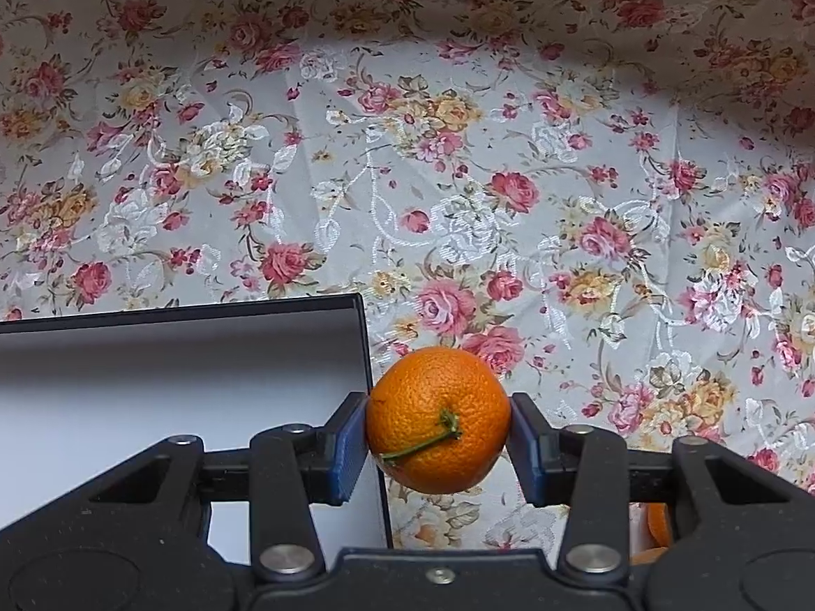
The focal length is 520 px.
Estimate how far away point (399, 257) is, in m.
0.26
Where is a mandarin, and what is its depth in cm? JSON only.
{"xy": [439, 413], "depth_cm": 12.8}
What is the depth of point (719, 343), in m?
0.25
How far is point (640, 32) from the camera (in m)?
0.29
